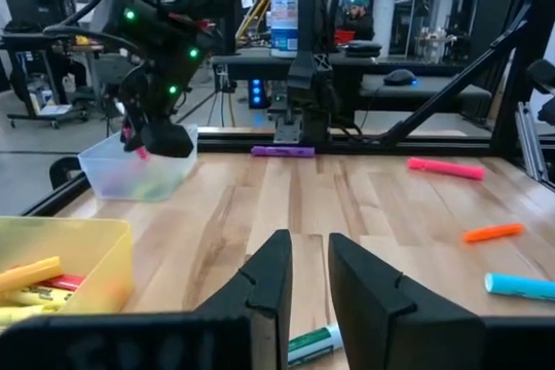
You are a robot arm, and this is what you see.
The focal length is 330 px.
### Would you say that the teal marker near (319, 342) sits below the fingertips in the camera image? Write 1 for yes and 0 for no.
1

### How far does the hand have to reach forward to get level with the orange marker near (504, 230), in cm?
26 cm

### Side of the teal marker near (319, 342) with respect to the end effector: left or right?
right

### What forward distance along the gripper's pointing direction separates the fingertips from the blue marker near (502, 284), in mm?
162 mm

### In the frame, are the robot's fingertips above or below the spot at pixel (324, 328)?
above

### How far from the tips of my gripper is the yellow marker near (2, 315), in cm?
30 cm

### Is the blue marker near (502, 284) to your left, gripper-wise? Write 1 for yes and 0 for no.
0

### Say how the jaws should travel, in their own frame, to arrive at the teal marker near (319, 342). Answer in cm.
2 cm right, then 14 cm down, then 10 cm forward

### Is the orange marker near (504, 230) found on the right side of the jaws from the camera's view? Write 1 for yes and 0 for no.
1

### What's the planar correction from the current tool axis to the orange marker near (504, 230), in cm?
26 cm right, then 13 cm down

